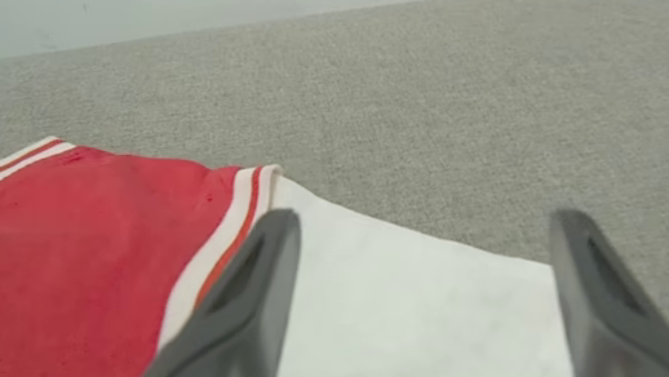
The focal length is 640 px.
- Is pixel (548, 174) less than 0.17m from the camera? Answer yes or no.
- No.
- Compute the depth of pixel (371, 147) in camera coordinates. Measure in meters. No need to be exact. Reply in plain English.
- Roughly 0.26m.
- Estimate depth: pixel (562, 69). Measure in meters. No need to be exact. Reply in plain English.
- Roughly 0.30m.
